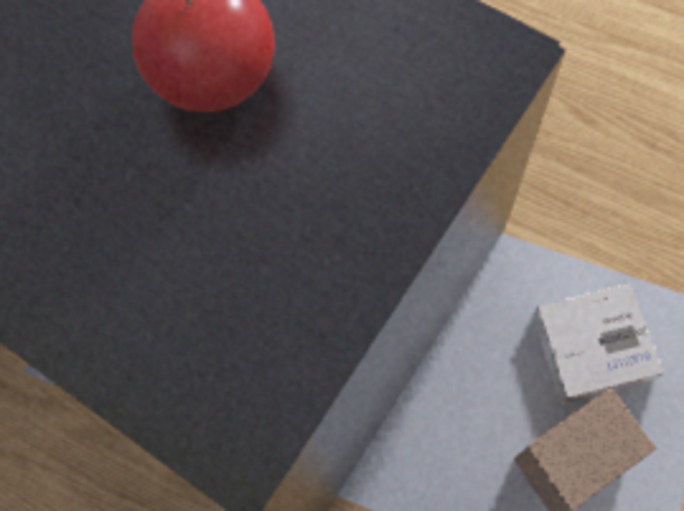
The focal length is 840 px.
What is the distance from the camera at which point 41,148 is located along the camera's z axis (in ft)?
1.543

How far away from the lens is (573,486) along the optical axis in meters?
0.598

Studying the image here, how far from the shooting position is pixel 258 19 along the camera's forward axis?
42.7 cm

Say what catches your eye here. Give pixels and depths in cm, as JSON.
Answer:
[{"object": "box", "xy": [583, 453], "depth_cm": 60.4}]

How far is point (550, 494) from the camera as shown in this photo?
62.7 cm
